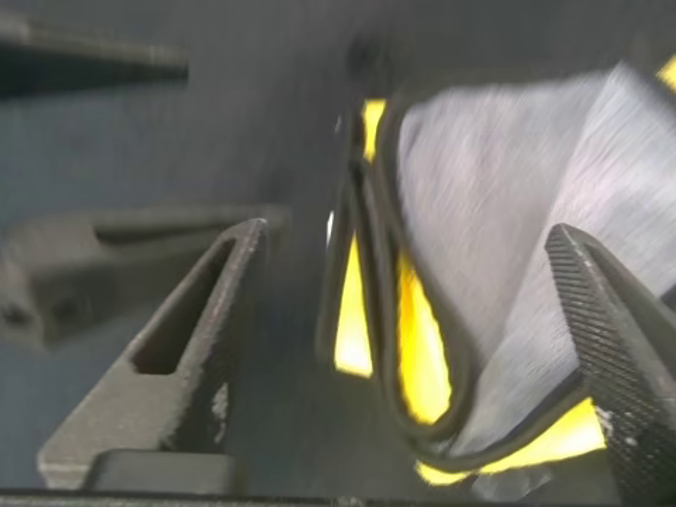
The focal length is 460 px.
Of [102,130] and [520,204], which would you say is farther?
[102,130]

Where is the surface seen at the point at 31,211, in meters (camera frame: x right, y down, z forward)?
(-0.201, -0.027, 0.313)

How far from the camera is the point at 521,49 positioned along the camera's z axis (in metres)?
0.215

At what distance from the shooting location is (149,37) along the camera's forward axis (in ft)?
1.014

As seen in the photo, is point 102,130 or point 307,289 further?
point 102,130

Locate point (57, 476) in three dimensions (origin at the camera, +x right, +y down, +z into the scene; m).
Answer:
(-0.039, 0.031, 0.065)

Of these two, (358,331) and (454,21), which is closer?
(358,331)

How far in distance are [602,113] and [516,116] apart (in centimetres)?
3.1

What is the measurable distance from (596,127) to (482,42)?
0.087 metres

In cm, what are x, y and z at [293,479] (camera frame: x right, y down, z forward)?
(-2.0, 10.6, 21.4)

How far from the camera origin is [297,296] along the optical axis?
231mm

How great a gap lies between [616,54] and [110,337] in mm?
300

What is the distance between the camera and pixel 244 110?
26.7 centimetres

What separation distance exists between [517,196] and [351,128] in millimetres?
101

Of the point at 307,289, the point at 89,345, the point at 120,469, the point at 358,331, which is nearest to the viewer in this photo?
the point at 120,469

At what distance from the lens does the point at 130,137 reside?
11.66 inches

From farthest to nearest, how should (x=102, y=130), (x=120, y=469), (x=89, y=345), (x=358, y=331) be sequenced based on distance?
(x=102, y=130) > (x=89, y=345) > (x=358, y=331) > (x=120, y=469)

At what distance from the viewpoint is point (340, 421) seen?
8.32 inches

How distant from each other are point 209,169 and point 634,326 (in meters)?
0.231

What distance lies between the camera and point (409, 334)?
18.5 centimetres

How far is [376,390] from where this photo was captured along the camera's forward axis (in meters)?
0.208

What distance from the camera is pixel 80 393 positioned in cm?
26.8

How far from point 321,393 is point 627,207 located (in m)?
0.150
